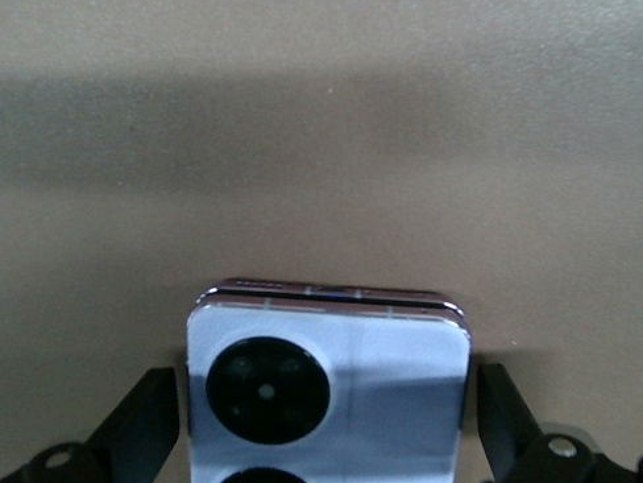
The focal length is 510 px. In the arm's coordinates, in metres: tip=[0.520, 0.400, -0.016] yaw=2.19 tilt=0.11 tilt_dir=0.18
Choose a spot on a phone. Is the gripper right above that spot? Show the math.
Phone: pixel (330, 404)
Where the gripper would land: (328, 374)
Error right in the picture: about 0.005 m
Error up in the picture: about 0.012 m (measured parallel to the ground, though from here the point appears below the landing spot)
Picture right, in the arm's axes = (cos(yaw), sin(yaw)) = (cos(2.19), sin(2.19)) = (-0.580, 0.814)
Picture up, in the arm's axes = (-sin(yaw), cos(yaw)) = (-0.814, -0.580)
Move = error right * picture right + error up * picture up = 0.005 * (-0.580, 0.814) + 0.012 * (-0.814, -0.580) = (-0.013, -0.003) m
Goal = tip + move = (0.520, 0.400) + (-0.013, -0.003) = (0.507, 0.397) m
Distance to move = sqrt((-0.013)^2 + (-0.003)^2) = 0.013 m
Lined up (within 0.02 m)? 0.013 < 0.02, so yes
